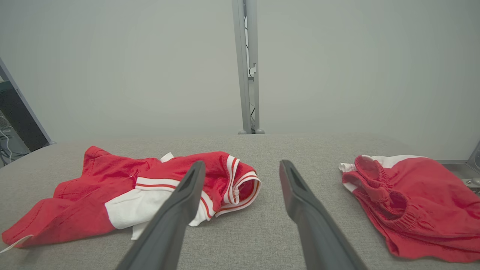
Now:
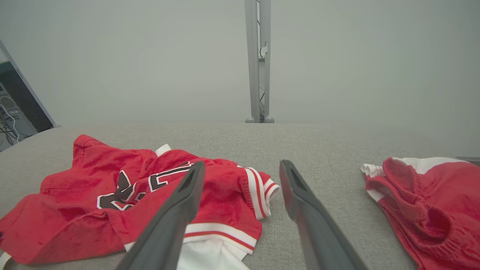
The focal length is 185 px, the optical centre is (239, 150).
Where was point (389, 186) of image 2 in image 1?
[359, 178]
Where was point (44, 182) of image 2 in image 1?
[57, 189]
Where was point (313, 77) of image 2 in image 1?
[298, 93]
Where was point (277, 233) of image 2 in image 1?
[269, 221]
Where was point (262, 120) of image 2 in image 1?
[253, 132]
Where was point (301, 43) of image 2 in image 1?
[285, 64]
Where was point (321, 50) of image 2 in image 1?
[303, 69]
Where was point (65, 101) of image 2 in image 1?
[63, 119]
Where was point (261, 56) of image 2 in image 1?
[250, 75]
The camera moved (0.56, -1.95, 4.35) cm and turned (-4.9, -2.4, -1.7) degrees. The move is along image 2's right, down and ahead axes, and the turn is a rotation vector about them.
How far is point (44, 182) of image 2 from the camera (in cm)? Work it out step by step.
Match in image 1: (57, 189)
Lens distortion: too large to triangulate
Depth ~ 26.7 cm
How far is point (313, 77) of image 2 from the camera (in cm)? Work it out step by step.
Match in image 1: (298, 93)
Lens distortion: small
Without the rotation = (298, 93) rotated by (4.9, 2.4, 1.7) degrees = (311, 76)
Parallax in x = 311 - 313 = -2 px, too small to triangulate
Depth ~ 62.7 cm
